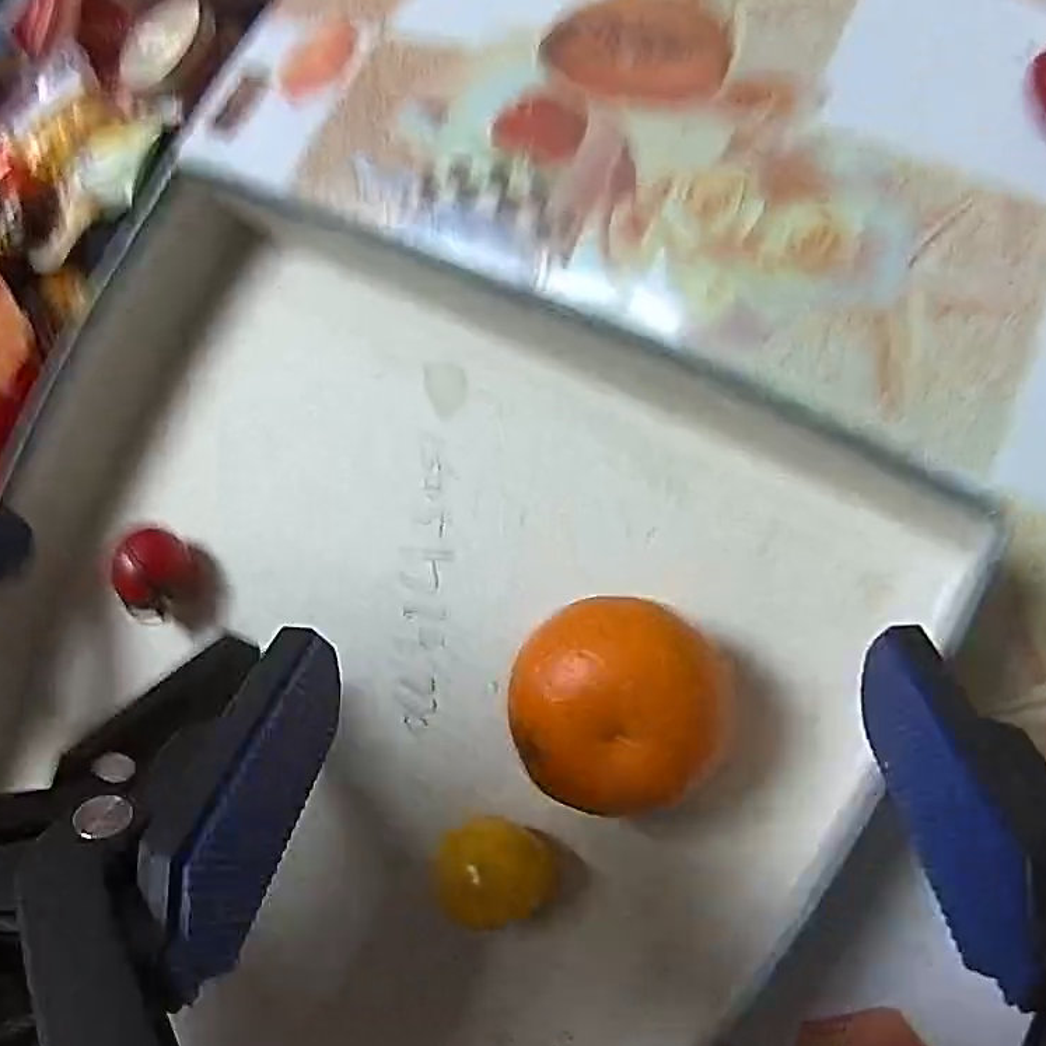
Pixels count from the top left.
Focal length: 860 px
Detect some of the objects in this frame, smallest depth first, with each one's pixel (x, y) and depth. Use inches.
- orange fruit: [618, 705], 5.1 in
- yellow cherry tomato: [489, 873], 5.5 in
- red cherry tomato: [153, 570], 7.1 in

